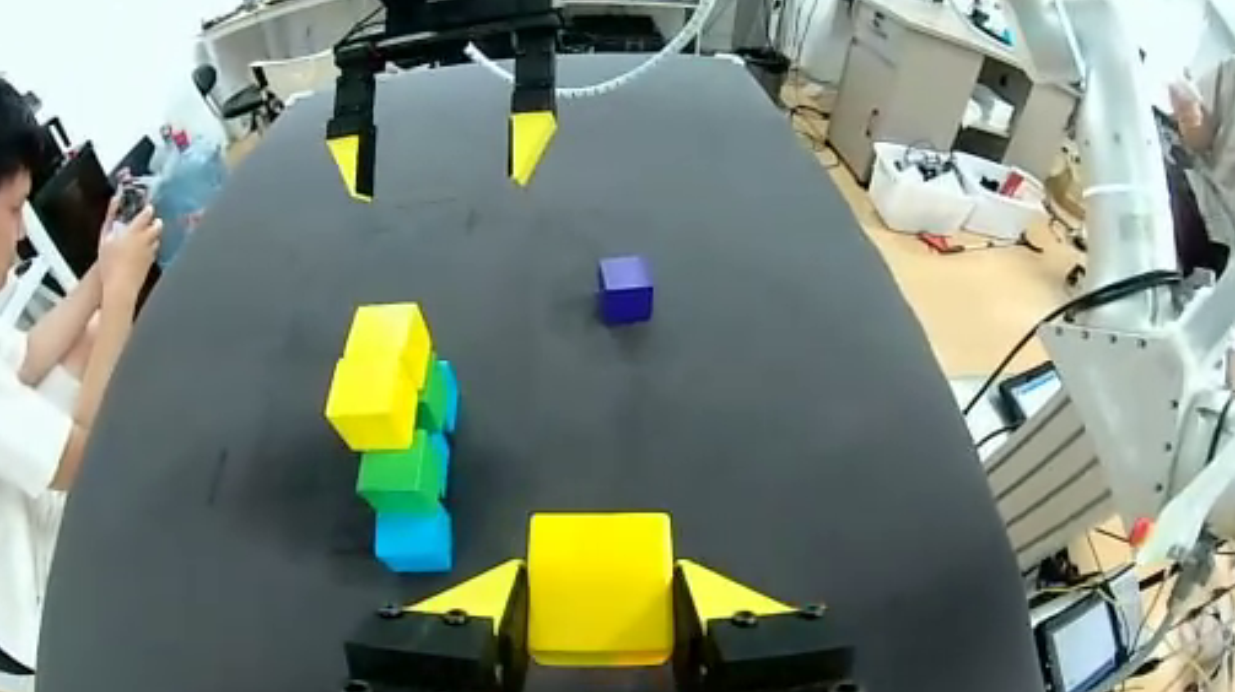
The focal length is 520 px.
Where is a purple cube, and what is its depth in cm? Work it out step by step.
Pixel: (619, 276)
Edges: (624, 256), (624, 322)
Size in the image = 322 − 256 = 66 px
Real size ≈ 4.3 cm
Distance from the camera = focal length × real size / size in the image = 520 × 4.3 / 66 = 33.9 cm
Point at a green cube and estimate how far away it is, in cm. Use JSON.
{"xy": [396, 482], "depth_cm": 20.7}
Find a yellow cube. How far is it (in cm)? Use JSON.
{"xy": [600, 568], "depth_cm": 10.5}
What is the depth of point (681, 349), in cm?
32.5
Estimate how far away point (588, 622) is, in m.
0.098
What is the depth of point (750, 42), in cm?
240.0
